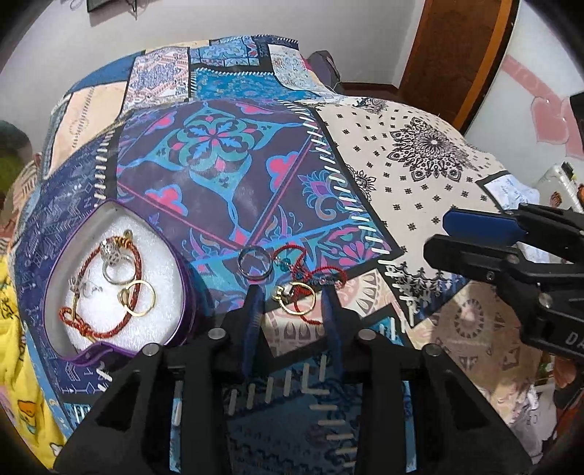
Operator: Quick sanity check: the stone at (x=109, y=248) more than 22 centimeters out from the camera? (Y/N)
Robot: N
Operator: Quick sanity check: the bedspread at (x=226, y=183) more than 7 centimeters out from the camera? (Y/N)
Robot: Y
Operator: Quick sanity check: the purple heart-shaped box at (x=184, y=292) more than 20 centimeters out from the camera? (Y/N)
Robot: N
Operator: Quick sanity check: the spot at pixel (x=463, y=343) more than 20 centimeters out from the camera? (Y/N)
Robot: N
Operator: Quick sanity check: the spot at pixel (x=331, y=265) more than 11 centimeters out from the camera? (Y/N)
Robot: Y
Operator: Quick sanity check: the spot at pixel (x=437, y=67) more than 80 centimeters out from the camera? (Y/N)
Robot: Y
